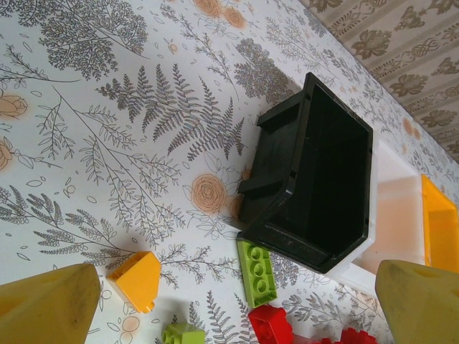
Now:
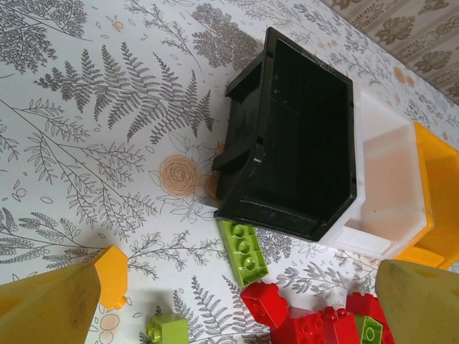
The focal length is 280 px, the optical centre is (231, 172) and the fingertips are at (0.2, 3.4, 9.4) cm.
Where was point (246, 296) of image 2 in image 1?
[255, 317]
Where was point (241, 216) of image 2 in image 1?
[262, 240]
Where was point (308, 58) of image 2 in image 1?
[338, 104]
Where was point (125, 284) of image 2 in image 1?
[156, 289]
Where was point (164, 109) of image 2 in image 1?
[203, 129]
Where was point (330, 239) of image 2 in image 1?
[336, 273]
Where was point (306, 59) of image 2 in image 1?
[336, 104]
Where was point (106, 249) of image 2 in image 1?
[137, 253]
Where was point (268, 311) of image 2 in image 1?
[275, 334]
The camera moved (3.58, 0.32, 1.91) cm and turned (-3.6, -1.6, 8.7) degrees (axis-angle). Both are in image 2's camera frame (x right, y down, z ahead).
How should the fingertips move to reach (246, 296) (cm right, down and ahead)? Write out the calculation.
Same point in image 1: (255, 317)
Lens distortion: small
Without the rotation = (255, 317) rotated by (3.6, 1.6, -8.7) degrees = (282, 290)
Parallax in x = 282 − 246 = 36 px
Pixels from centre = 282 − 231 = 51 px
Depth = (focal length × move right − pixels from centre × move ahead) ÷ parallax = (280 × 3.58 − 51 × 1.91) ÷ 36 = (1002.4 − 97.41) ÷ 36 = 904.99 ÷ 36 = 25.1 cm
Right of the camera = (x − centre x) × depth ÷ focal length = (246 − 231) × 25.1 ÷ 280 = 1.3 cm
Down from the camera = (y − centre y) × depth ÷ focal length = (296 − 172) × 25.1 ÷ 280 = 11.1 cm
From the fingertips = (right, down, depth) − fingertips = (1.3, 11.1, 25.1) − (0.2, 3.4, 9.4) = (1.1, 7.7, 15.7) cm
Between the fingers? no
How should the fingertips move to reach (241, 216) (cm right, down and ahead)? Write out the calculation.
Same point in image 1: (262, 240)
Lens distortion: small
Without the rotation = (262, 240) rotated by (3.6, 1.6, -8.7) degrees = (278, 216)
Parallax in x = 278 − 241 = 37 px
Pixels from centre = 278 − 231 = 47 px
Depth = (focal length × move right − pixels from centre × move ahead) ÷ parallax = (280 × 3.58 − 47 × 1.91) ÷ 37 = (1002.4 − 89.77) ÷ 37 = 912.63 ÷ 37 = 24.7 cm
Right of the camera = (x − centre x) × depth ÷ focal length = (241 − 231) × 24.7 ÷ 280 = 0.9 cm
Down from the camera = (y − centre y) × depth ÷ focal length = (216 − 172) × 24.7 ÷ 280 = 3.9 cm
From the fingertips = (right, down, depth) − fingertips = (0.9, 3.9, 24.7) − (0.2, 3.4, 9.4) = (0.7, 0.5, 15.3) cm
Between the fingers? no
